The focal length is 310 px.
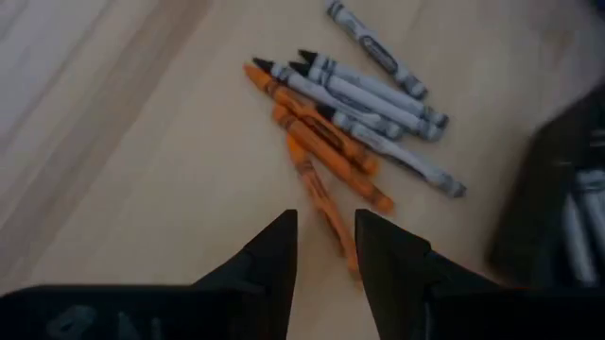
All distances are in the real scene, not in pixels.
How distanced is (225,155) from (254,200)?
0.097 ft

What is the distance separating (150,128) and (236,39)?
70mm

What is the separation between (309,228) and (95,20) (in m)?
0.170

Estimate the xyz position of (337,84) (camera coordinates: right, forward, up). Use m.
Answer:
(0.018, 0.169, 0.049)

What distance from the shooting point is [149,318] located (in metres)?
0.034

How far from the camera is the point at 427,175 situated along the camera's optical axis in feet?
0.552

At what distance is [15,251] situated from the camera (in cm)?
15.3

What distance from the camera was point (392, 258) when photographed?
0.074m

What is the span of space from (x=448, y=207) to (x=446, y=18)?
115 millimetres

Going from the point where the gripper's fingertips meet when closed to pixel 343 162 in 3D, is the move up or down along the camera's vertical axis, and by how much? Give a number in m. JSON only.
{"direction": "up", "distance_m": 0.024}

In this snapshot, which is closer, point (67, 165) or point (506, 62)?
point (67, 165)

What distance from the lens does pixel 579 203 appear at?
6.38 inches

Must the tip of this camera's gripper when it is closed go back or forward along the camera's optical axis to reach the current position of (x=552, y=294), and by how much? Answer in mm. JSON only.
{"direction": "back", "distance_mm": 75}

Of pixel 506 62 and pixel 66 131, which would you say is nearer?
pixel 66 131

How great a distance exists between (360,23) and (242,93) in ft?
0.267

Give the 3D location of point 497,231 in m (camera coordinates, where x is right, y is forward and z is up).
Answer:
(0.103, 0.162, -0.031)

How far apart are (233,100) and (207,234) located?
0.244 feet

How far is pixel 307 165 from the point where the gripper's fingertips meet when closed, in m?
0.060

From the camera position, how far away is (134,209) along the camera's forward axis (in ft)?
0.522

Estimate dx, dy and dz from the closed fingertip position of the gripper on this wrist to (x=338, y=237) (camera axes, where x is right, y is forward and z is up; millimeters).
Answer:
(7, 48, -14)

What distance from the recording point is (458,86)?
0.179 metres

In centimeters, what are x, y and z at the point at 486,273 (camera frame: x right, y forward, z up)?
(9.8, 16.4, -5.4)

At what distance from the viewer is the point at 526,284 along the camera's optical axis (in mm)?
117

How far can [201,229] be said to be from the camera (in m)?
0.160
